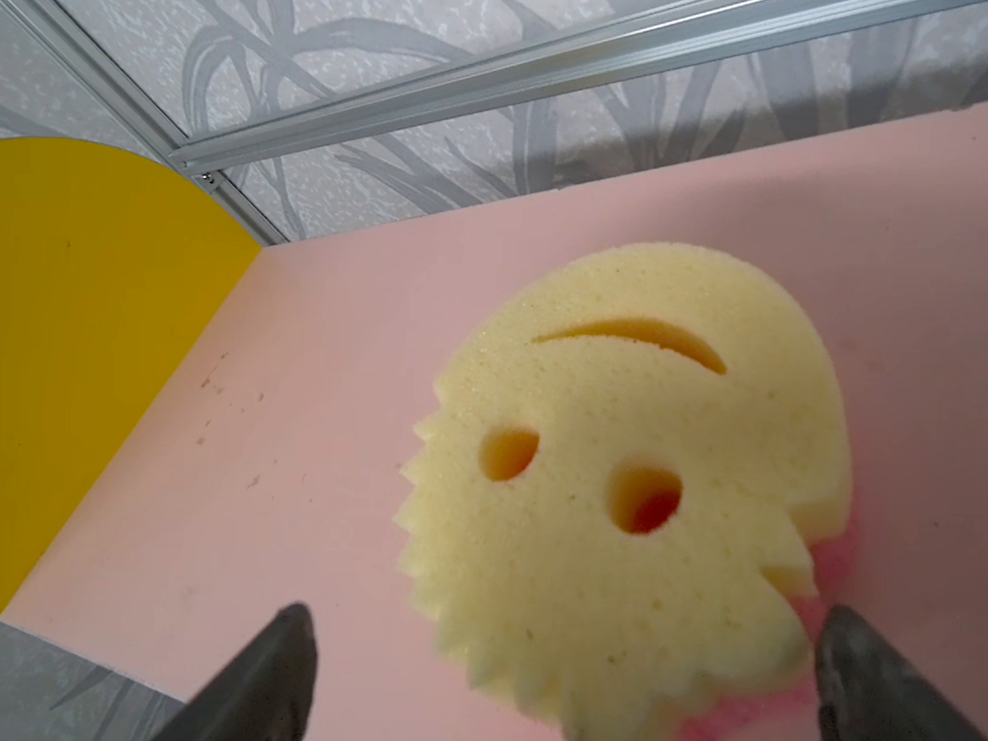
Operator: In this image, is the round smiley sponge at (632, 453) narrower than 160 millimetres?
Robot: yes
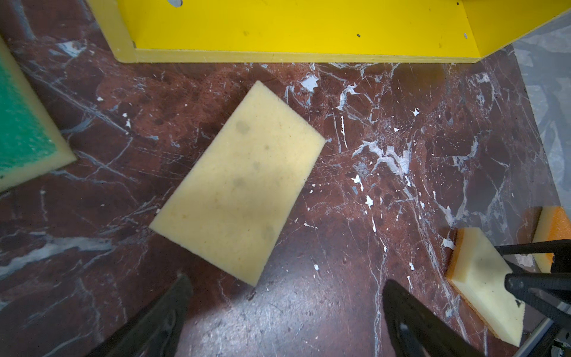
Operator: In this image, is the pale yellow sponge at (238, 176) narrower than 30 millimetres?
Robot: no
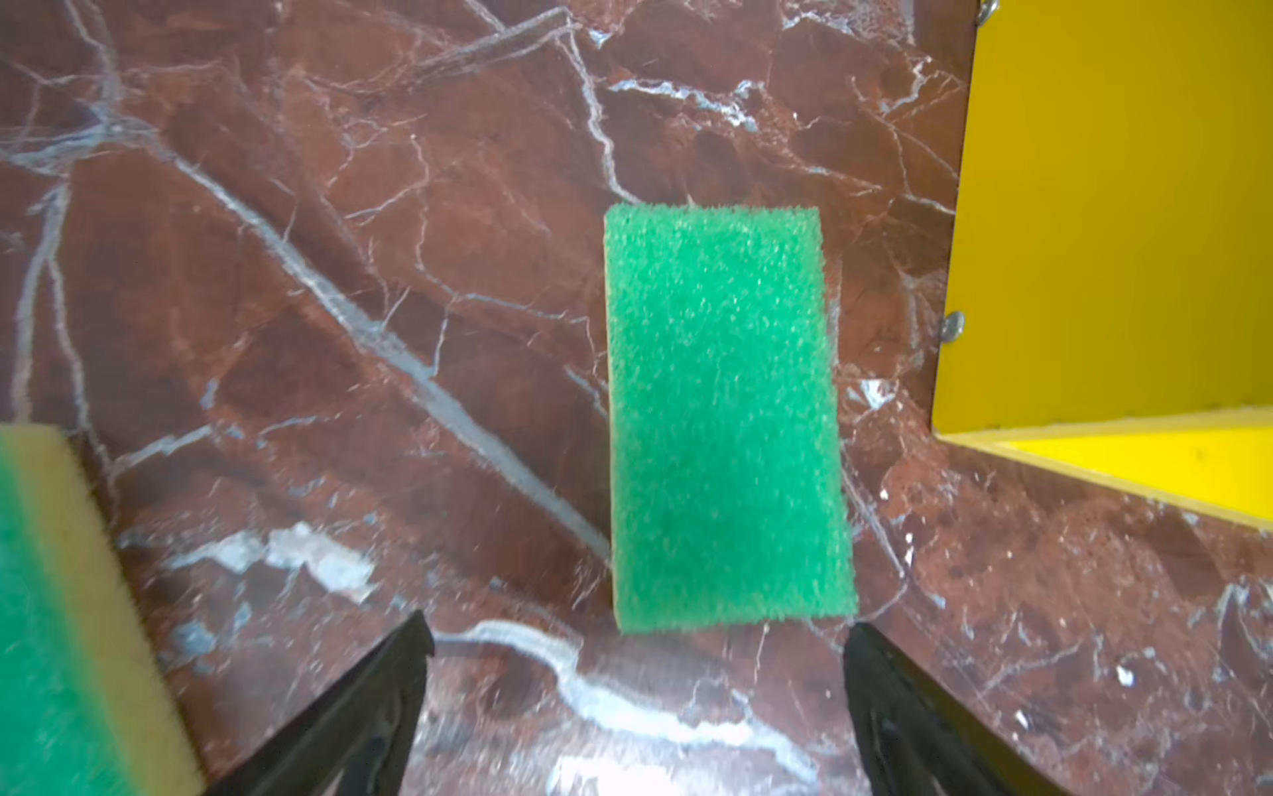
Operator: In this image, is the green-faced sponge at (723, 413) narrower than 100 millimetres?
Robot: yes
